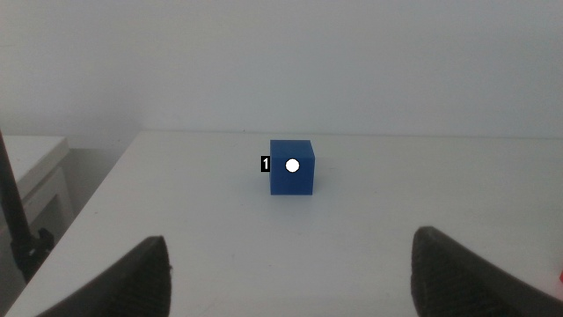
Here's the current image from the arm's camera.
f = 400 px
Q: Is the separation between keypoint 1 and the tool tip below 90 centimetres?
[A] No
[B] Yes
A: [B] Yes
